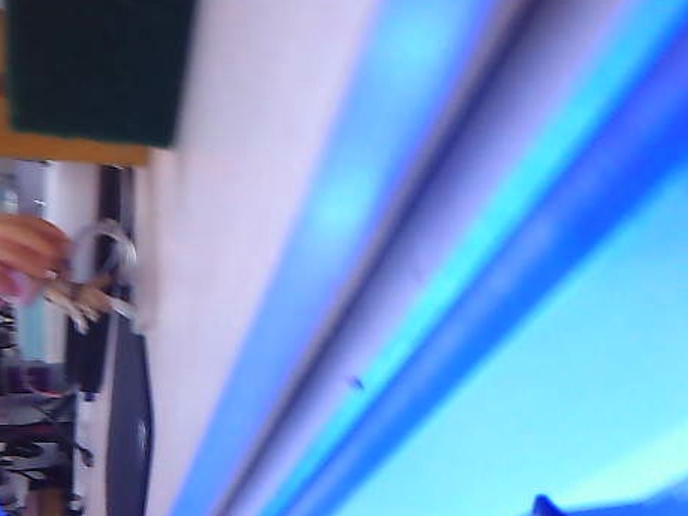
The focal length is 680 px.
camera distance the spot at pixel (199, 163) minus the spot at pixel (352, 298):
80 mm
the spot at pixel (606, 281) depth value:
152 mm
the spot at pixel (382, 132) z distance from camera:
127 mm
the spot at pixel (144, 12)/the spot at pixel (437, 142) closer to camera:
the spot at pixel (437, 142)
real distance the spot at pixel (352, 298) to the spot at pixel (382, 132):
57 mm
depth at the spot at pixel (229, 190):
205 mm
dist the spot at pixel (229, 190) to the spot at pixel (144, 12):
100 mm
dist the spot at pixel (199, 163) to the spot at pixel (606, 281):
156 mm
